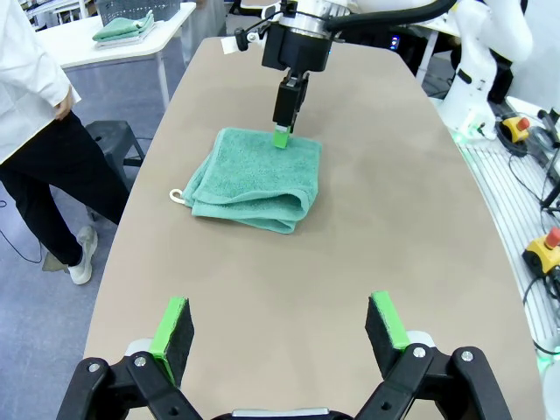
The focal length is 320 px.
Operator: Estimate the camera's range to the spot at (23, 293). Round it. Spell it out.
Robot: one hundred eighteen centimetres
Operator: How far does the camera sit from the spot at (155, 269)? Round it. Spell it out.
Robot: thirty-eight centimetres
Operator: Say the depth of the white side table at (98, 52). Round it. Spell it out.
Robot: eighty-two centimetres
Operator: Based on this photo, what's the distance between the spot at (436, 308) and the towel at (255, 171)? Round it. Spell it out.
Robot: thirty-three centimetres
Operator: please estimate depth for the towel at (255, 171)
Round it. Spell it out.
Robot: forty-nine centimetres
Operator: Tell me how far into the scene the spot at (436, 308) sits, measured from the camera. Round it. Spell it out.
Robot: thirty-seven centimetres
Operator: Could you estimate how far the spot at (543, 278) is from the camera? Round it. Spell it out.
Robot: fifty-four centimetres
